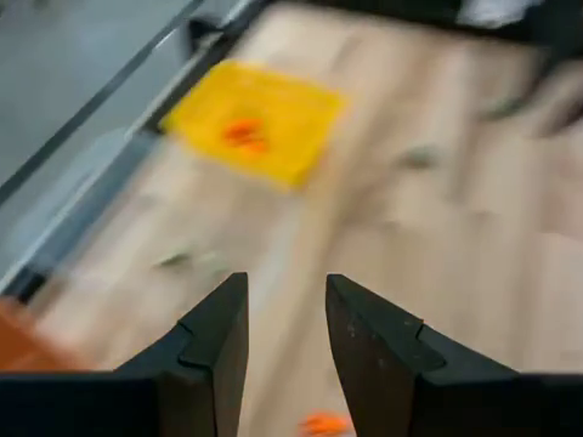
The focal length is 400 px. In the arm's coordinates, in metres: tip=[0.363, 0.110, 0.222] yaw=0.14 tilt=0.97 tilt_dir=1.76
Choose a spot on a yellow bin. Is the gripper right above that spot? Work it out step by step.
Yellow bin: at (242, 92)
Where the gripper would land: (288, 424)
Offset right in the image ≈ -0.035 m
Offset up in the image ≈ 0.343 m
Image right, in the arm's axes = (cos(yaw), sin(yaw)) = (cos(0.14), sin(0.14)) = (0.990, 0.140)
Image up, in the arm's axes = (-sin(yaw), cos(yaw)) = (-0.140, 0.990)
Move = offset right × image right + offset up × image up = -0.035 × (0.990, 0.140) + 0.343 × (-0.140, 0.990) = (-0.083, 0.335) m
Target = tip + move = (0.363, 0.110) + (-0.083, 0.335) = (0.280, 0.445) m
Length of the move = √((-0.083)² + 0.335²) = 0.345 m
Lined up (within 0.02 m)? 0.345 ≥ 0.02, so no
